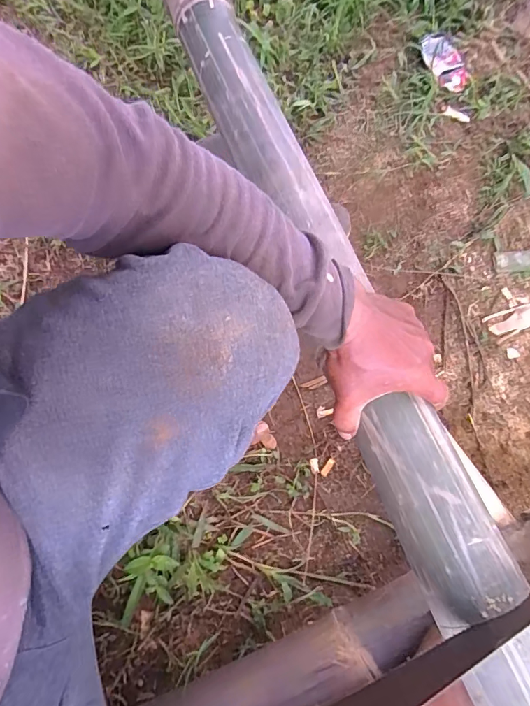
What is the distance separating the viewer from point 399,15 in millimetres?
892

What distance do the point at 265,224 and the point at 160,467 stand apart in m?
0.177

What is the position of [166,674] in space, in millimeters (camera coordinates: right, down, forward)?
(-123, 399, 528)

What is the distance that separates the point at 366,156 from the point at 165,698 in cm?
85.2

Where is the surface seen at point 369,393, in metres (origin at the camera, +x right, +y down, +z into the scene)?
(0.091, 0.035, 0.372)

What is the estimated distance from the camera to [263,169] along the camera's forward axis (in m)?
0.491

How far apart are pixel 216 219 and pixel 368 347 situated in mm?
165

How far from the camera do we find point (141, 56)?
2.787 feet

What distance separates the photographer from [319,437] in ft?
2.054

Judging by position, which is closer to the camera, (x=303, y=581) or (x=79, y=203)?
(x=79, y=203)

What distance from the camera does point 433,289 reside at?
70.0 cm

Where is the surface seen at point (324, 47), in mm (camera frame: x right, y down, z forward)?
(120, -613, 850)

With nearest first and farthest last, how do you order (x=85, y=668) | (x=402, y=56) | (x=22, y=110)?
(x=22, y=110), (x=85, y=668), (x=402, y=56)

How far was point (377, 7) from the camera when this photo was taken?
882 mm

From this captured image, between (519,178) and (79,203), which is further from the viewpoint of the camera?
(519,178)

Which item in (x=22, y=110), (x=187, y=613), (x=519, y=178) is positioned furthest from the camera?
(x=519, y=178)

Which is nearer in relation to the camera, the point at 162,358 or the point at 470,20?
the point at 162,358

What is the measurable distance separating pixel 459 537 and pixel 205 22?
68.9 cm

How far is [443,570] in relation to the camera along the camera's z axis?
0.346m

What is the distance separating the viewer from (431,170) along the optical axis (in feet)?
2.543

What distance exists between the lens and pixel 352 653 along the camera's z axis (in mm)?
430

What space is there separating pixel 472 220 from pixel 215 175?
623 mm

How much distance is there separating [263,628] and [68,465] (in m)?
0.422
